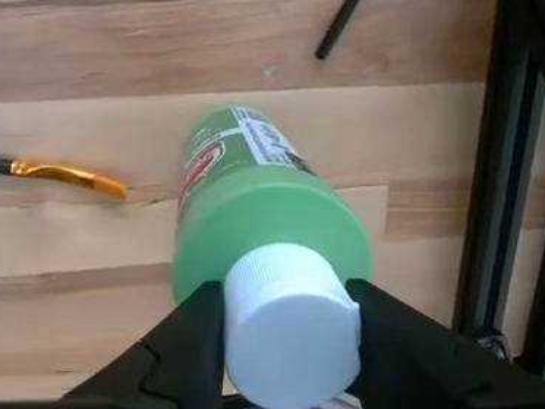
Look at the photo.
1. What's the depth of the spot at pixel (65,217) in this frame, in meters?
0.234 meters
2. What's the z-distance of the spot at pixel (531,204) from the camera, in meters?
0.264 meters
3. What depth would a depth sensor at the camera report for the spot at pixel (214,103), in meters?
0.228 meters
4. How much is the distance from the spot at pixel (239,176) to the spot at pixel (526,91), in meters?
0.178 meters
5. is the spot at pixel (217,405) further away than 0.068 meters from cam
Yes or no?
Yes
